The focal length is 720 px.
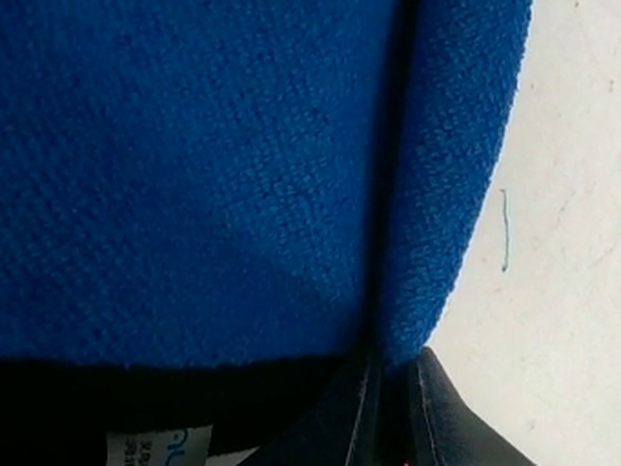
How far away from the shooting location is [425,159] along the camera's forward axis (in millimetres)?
135

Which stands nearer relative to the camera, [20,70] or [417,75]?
[20,70]

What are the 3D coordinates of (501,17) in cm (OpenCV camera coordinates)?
(3.6, -4.1, 13.5)

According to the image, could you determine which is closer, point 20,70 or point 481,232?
point 20,70

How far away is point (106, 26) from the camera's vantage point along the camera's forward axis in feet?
0.31

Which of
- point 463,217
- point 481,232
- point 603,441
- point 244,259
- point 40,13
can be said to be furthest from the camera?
point 603,441

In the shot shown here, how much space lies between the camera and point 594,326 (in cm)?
24.5

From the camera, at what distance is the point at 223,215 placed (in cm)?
11.3

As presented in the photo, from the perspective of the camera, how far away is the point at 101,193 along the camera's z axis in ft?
0.32

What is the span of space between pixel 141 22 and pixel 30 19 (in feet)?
0.05

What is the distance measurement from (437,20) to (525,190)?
0.260ft

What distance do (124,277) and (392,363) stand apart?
58 millimetres

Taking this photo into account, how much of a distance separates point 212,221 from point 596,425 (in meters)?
0.21

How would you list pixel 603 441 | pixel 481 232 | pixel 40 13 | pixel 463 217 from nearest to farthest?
pixel 40 13, pixel 463 217, pixel 481 232, pixel 603 441

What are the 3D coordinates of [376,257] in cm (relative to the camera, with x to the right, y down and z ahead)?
(1.3, 0.5, 14.0)

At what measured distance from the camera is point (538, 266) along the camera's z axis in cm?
21.1

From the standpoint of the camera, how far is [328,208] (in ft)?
0.42

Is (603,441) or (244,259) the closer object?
(244,259)

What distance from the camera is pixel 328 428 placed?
0.324 feet

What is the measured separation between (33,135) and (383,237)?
0.227 ft

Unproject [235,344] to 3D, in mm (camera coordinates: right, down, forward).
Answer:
(-12, 18, 118)

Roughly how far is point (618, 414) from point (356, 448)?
0.734ft

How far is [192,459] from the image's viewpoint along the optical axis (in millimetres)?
117
